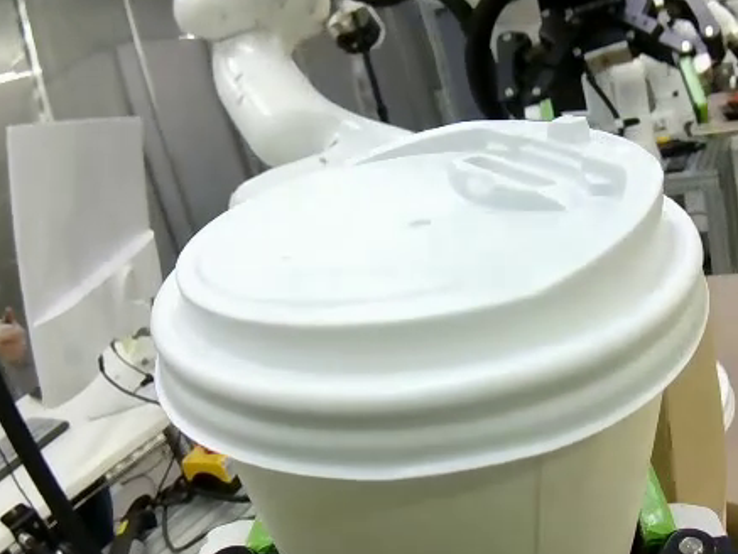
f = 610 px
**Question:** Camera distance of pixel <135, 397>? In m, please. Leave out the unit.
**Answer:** 0.962

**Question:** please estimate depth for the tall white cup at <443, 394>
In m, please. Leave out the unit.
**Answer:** 0.060

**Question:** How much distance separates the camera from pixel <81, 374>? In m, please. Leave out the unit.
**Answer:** 0.789

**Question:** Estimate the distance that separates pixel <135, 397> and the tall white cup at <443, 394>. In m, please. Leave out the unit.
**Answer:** 1.003

